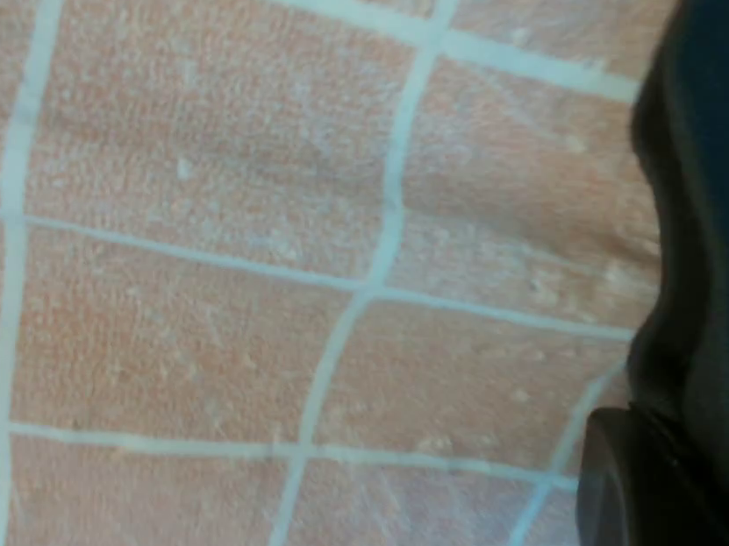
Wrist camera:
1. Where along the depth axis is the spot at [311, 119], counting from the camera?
10.9 centimetres.
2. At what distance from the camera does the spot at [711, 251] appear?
11.9 centimetres.
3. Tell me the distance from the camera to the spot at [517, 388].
13.6 centimetres.
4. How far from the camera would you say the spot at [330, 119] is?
10.9 centimetres.
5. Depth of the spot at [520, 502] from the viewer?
14.9 centimetres.
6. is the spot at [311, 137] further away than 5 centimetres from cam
Yes.
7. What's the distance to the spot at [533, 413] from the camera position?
13.9 centimetres.
